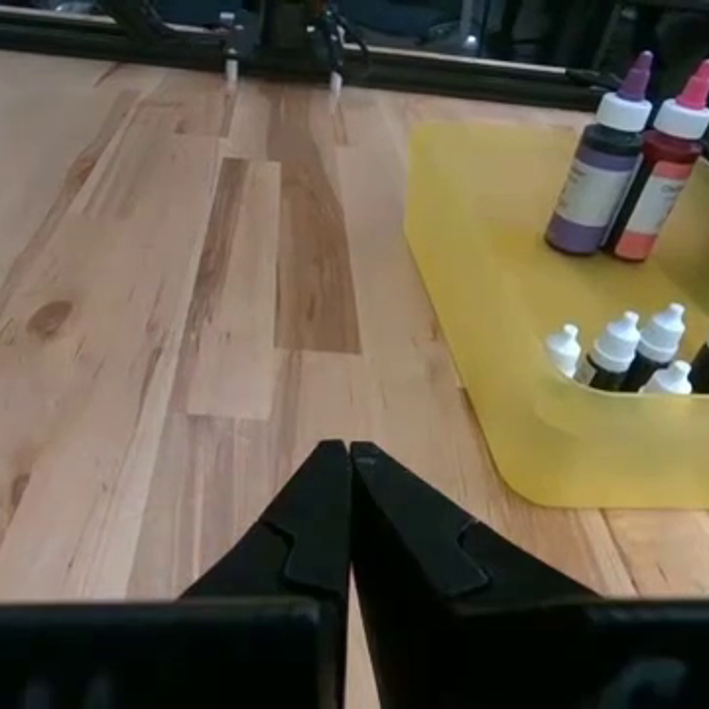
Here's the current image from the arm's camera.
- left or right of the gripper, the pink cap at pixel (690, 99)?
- right
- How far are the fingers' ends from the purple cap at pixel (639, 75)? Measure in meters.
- 0.36 meters
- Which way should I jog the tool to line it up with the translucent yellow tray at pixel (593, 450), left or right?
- right
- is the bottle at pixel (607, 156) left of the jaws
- no
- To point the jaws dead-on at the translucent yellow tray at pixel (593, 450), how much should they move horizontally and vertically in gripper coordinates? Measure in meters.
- right: 0.10 meters, down: 0.06 meters
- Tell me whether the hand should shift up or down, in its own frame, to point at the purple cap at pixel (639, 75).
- up
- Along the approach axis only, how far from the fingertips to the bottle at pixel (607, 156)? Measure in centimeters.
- 30 centimeters
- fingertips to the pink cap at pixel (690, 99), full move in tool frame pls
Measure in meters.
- right: 0.23 meters, up: 0.07 meters, forward: 0.30 meters
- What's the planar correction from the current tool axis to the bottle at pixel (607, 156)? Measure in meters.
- right: 0.18 meters, up: 0.04 meters
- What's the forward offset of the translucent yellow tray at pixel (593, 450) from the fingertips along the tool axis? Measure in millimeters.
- 106 millimeters
